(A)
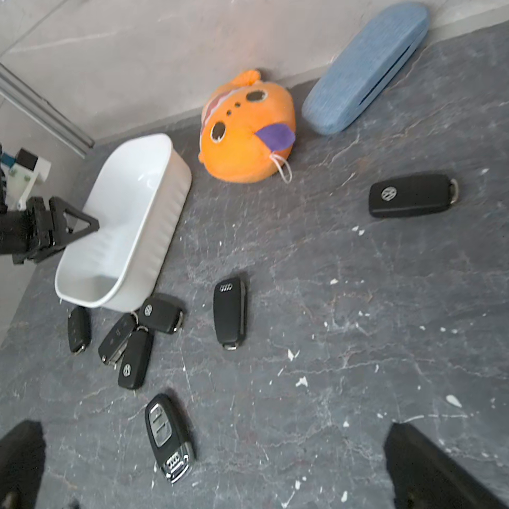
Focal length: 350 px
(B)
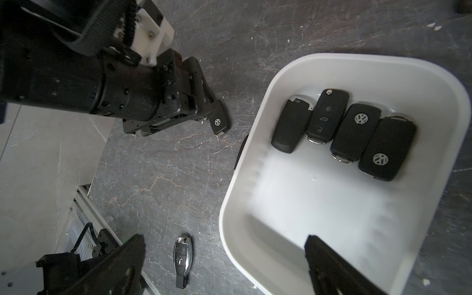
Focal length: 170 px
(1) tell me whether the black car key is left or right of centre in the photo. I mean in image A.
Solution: left
